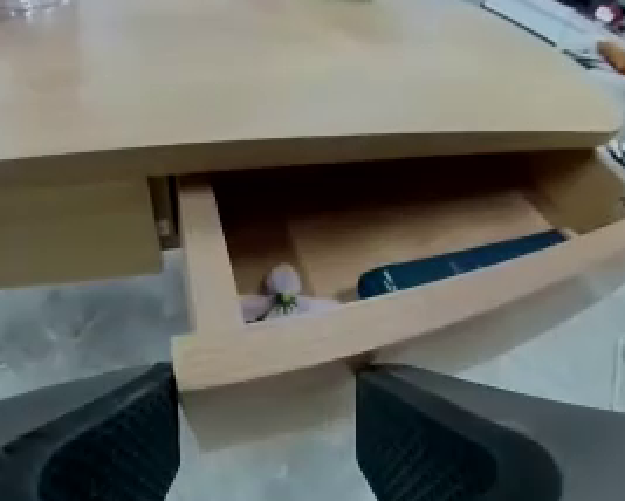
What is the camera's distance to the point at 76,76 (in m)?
0.141

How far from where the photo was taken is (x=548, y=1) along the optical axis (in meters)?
2.209

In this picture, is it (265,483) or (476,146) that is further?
(265,483)

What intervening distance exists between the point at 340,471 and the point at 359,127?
18.62 inches

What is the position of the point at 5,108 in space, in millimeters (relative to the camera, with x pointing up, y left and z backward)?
(60, 137, -115)

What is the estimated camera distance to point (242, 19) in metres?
0.224

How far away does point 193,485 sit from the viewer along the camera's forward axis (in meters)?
0.409

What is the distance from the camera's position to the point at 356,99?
169 millimetres

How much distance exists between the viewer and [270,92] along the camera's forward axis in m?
0.158

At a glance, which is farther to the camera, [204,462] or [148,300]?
[148,300]

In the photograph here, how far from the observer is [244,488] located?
423mm

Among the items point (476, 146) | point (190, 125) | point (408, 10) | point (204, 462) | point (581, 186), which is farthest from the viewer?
point (204, 462)

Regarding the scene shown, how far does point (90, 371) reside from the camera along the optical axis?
45.6 centimetres

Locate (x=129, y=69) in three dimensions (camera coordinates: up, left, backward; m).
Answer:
(0.093, 0.094, -0.152)

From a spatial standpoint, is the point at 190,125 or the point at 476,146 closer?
the point at 190,125

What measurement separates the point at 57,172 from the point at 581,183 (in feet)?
1.257

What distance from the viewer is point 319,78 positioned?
178mm

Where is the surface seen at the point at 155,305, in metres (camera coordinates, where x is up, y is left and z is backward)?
(-0.095, 0.251, -0.543)

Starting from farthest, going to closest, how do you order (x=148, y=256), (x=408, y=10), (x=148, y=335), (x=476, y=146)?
(x=148, y=335), (x=408, y=10), (x=148, y=256), (x=476, y=146)

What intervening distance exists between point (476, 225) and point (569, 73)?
22.0cm

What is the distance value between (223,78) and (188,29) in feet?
0.266

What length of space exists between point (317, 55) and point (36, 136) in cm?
16.5

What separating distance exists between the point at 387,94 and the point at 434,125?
3.2cm
